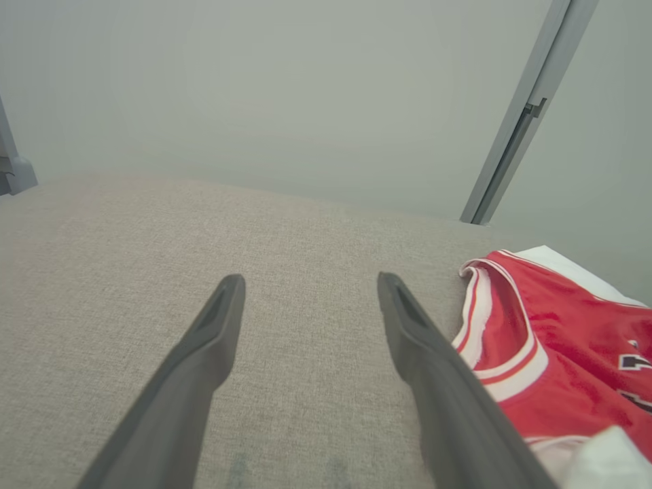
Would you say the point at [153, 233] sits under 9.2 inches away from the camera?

No.

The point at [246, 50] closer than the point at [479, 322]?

No.

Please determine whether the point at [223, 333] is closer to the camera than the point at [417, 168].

Yes.

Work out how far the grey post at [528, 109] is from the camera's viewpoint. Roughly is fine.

Approximately 25 inches.

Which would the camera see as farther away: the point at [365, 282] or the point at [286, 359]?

The point at [365, 282].

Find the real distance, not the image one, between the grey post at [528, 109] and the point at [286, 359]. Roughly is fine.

Approximately 26 inches.

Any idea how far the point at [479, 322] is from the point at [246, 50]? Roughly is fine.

Approximately 22 inches.

